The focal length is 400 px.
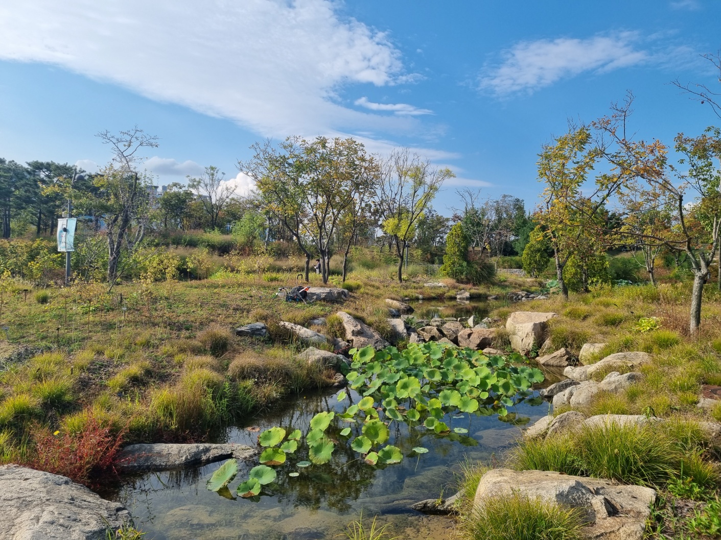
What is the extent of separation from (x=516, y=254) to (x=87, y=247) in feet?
122

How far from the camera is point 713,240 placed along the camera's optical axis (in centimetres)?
716

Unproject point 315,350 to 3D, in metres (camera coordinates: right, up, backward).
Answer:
(-0.97, -1.75, -8.66)

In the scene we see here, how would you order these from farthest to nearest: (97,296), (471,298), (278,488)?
(471,298) → (97,296) → (278,488)

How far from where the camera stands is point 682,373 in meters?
5.53

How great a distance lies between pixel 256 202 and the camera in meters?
17.3

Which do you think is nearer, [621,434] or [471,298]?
[621,434]

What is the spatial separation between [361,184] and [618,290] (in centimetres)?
1076

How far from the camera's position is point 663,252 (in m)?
16.9

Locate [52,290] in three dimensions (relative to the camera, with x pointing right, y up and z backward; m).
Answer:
(-8.25, -0.55, -10.77)

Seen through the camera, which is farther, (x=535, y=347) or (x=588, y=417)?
(x=535, y=347)

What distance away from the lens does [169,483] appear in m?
4.66

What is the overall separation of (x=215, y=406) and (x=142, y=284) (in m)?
5.53

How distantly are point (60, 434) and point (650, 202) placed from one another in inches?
503

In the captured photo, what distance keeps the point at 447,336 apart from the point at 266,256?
9466 millimetres

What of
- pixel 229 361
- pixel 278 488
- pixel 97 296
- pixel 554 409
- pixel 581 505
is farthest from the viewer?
pixel 97 296

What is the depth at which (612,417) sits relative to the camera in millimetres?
4246

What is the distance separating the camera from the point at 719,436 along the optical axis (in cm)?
374

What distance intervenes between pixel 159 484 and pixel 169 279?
24.3 ft

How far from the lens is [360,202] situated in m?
21.0

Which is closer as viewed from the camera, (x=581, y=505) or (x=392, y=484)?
(x=581, y=505)

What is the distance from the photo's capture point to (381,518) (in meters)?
4.09

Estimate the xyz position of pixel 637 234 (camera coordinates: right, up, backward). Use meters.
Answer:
(4.95, 0.63, -7.18)
